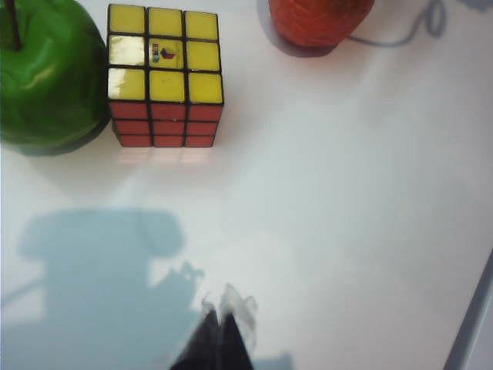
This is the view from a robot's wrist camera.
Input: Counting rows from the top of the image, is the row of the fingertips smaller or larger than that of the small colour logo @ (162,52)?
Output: The row number is larger for the fingertips.
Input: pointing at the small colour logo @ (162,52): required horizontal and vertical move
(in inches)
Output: It needs 1.5 in left and 2.0 in up.
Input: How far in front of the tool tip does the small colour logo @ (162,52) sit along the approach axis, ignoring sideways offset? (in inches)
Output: 4.9 in in the pointing direction.
